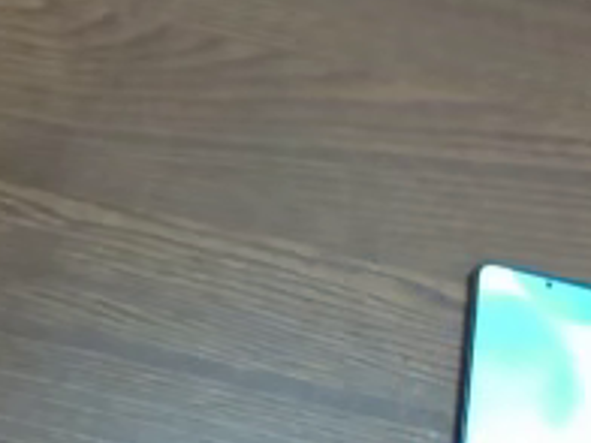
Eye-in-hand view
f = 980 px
From the camera, how far is point (46, 239)? -> Estimated at 18.5 in.
From the camera, how far is point (158, 200)? -> Estimated at 19.6 in.
From the camera, how far is point (420, 281)? -> Estimated at 20.3 in.
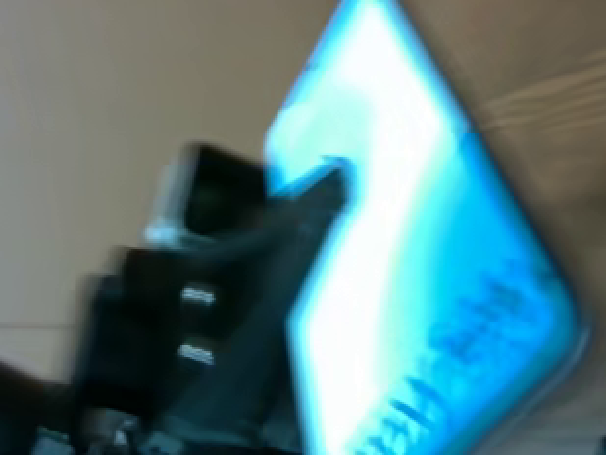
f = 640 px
From the camera, how far is point (210, 22)? -> Estimated at 33.0 in.
From the camera, how far is point (355, 193)? -> Estimated at 6.4 in.
From the camera, how far is point (497, 32)? -> Estimated at 16.2 in.
